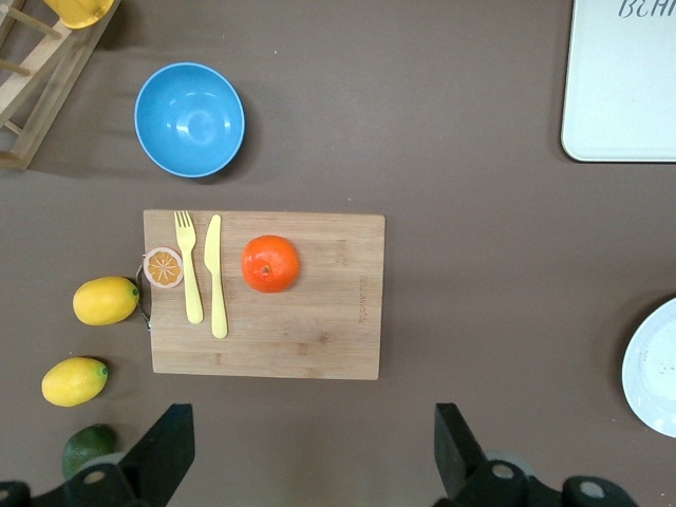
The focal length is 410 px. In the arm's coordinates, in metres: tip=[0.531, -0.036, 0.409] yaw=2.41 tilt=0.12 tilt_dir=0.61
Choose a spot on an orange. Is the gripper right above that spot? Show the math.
Orange: at (270, 263)
Going straight down, the gripper lands at: (341, 243)
Error right in the picture: about -0.087 m
Error up in the picture: about -0.014 m
Picture right, in the arm's axes = (cos(yaw), sin(yaw)) = (cos(2.41), sin(2.41)) = (-0.744, 0.668)
Picture up, in the arm's axes = (-sin(yaw), cos(yaw)) = (-0.668, -0.744)
Move = error right * picture right + error up * picture up = -0.087 * (-0.744, 0.668) + (-0.014) * (-0.668, -0.744) = (0.074, -0.048) m
Goal = tip + move = (0.531, -0.036) + (0.074, -0.048) = (0.605, -0.084) m
Length of the move = sqrt(0.074^2 + (-0.048)^2) = 0.088 m
Lined up (within 0.02 m)? 0.088 >= 0.02, so no
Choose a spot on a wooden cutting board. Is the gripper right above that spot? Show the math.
Wooden cutting board: at (315, 330)
Going straight down, the gripper lands at: (341, 243)
Error right in the picture: about -0.040 m
Error up in the picture: about -0.125 m
Picture right, in the arm's axes = (cos(yaw), sin(yaw)) = (cos(2.41), sin(2.41)) = (-0.744, 0.668)
Picture up, in the arm's axes = (-sin(yaw), cos(yaw)) = (-0.668, -0.744)
Move = error right * picture right + error up * picture up = -0.040 * (-0.744, 0.668) + (-0.125) * (-0.668, -0.744) = (0.113, 0.066) m
Goal = tip + move = (0.531, -0.036) + (0.113, 0.066) = (0.644, 0.030) m
Length of the move = sqrt(0.113^2 + 0.066^2) = 0.131 m
Lined up (within 0.02 m)? 0.131 >= 0.02, so no
